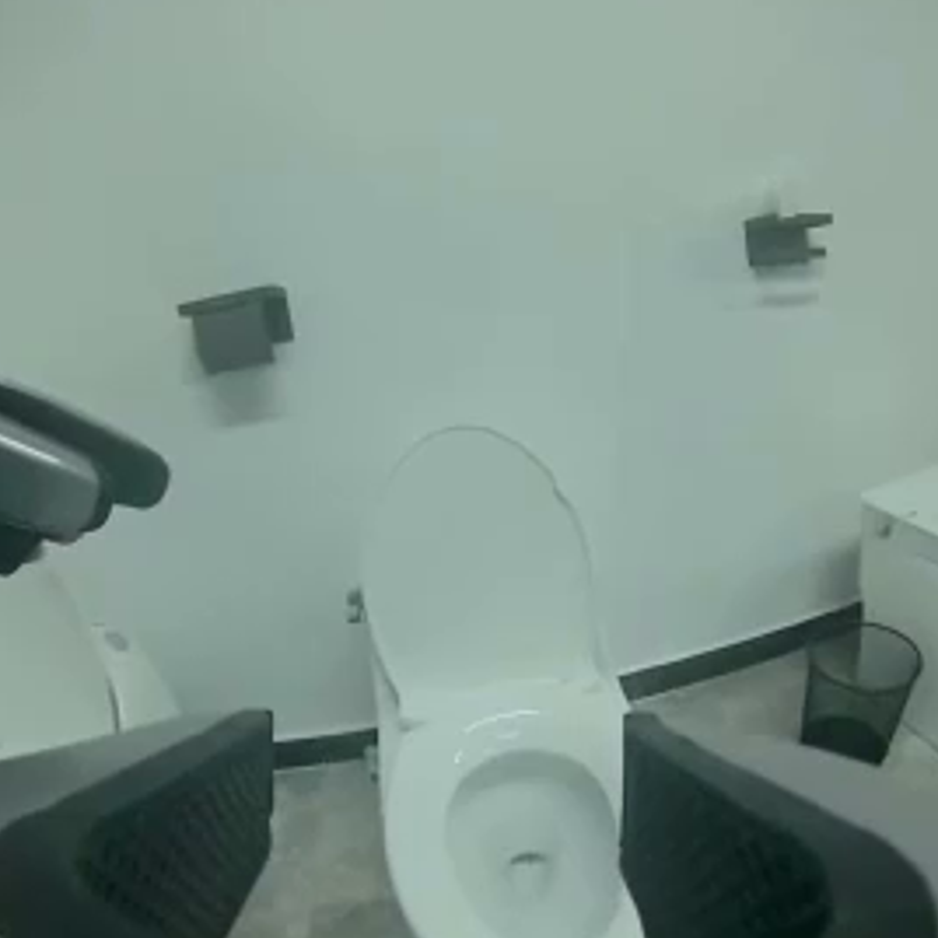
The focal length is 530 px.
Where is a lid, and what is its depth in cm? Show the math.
Pixel: (477, 558)
Edges: (450, 432), (494, 684)
Apparent size = sqrt((494 - 450)^2 + (684 - 432)^2) = 256 px
Actual size: about 40.2 cm
Distance from the camera = focal length * actual size / apparent size = 530 * 40.2 / 256 = 83.2 cm
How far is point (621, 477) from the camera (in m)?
1.097
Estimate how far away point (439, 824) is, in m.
0.581
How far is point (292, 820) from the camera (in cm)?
104.5
